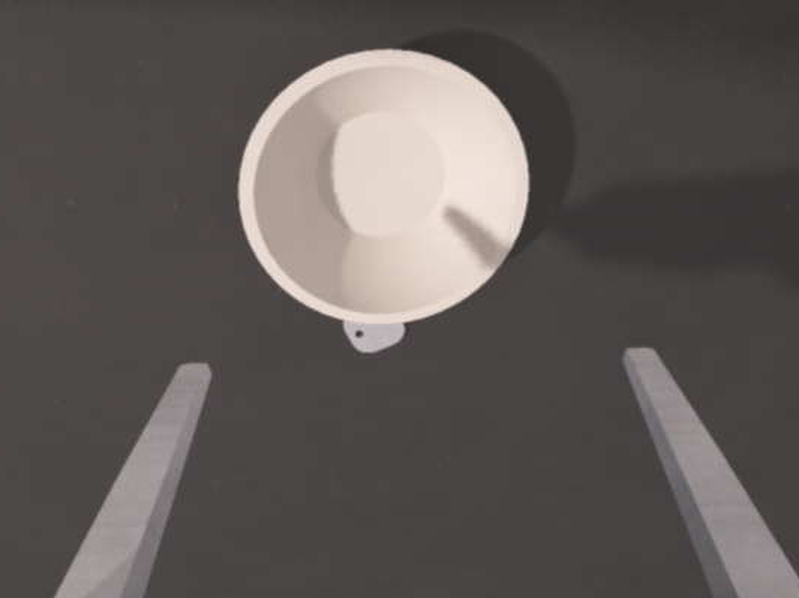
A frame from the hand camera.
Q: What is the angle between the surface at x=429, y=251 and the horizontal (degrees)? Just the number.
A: 51
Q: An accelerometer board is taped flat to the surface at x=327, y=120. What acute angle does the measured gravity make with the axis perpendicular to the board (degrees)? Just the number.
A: 50
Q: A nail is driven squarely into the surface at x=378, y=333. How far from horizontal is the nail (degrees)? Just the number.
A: 90
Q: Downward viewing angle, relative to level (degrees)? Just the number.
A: 57
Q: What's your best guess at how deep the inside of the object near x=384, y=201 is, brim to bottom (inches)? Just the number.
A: 1.1
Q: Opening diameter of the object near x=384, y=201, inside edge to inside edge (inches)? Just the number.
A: 3.6
